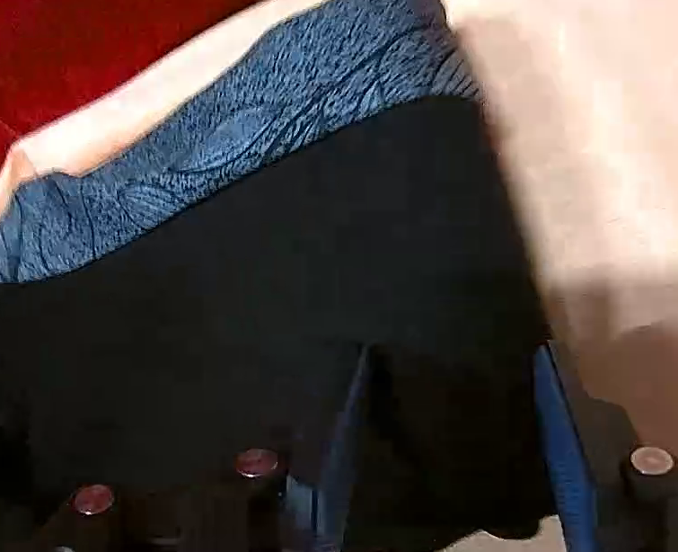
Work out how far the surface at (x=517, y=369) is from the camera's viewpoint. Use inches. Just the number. 5.3
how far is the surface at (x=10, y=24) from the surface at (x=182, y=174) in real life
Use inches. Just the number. 5.9
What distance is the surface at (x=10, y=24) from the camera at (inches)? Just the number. 8.9
